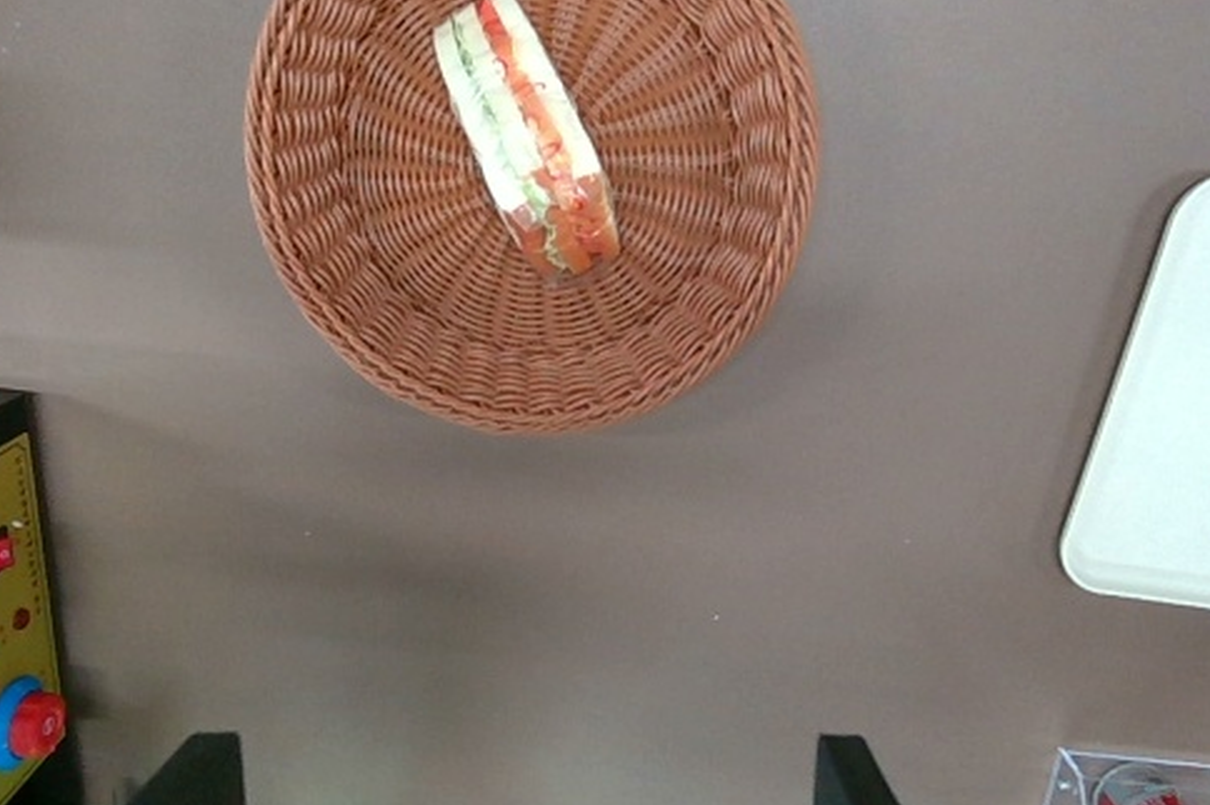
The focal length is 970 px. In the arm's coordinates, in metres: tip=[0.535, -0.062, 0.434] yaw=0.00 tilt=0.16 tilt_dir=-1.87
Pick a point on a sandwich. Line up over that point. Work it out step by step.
Sandwich: at (526, 133)
Where the gripper would land: (618, 299)
Gap right in the picture ≈ -0.038 m
Gap up in the picture ≈ 0.094 m
Picture right, in the arm's axes = (cos(yaw), sin(yaw)) = (cos(0.00), sin(0.00)) = (1.000, 0.000)
Picture up, in the arm's axes = (-sin(yaw), cos(yaw)) = (0.000, 1.000)
Move = gap right · picture right + gap up · picture up = -0.038 · (1.000, 0.000) + 0.094 · (0.000, 1.000) = (-0.038, 0.094) m
Goal = tip + move = (0.535, -0.062) + (-0.038, 0.094) = (0.497, 0.032) m
Length of the move = √((-0.038)² + 0.094²) = 0.101 m
Lined up already (within 0.02 m)? 0.101 ≥ 0.02, so no
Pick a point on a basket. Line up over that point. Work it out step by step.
Basket: at (353, 198)
Where the gripper would land: (618, 299)
Gap right in the picture ≈ -0.149 m
Gap up in the picture ≈ 0.058 m
Picture right, in the arm's axes = (cos(yaw), sin(yaw)) = (cos(0.00), sin(0.00)) = (1.000, 0.000)
Picture up, in the arm's axes = (-sin(yaw), cos(yaw)) = (0.000, 1.000)
Move = gap right · picture right + gap up · picture up = -0.149 · (1.000, 0.000) + 0.058 · (0.000, 1.000) = (-0.149, 0.058) m
Goal = tip + move = (0.535, -0.062) + (-0.149, 0.058) = (0.386, -0.004) m
Length of the move = √((-0.149)² + 0.058²) = 0.160 m
Lined up already (within 0.02 m)? 0.160 ≥ 0.02, so no
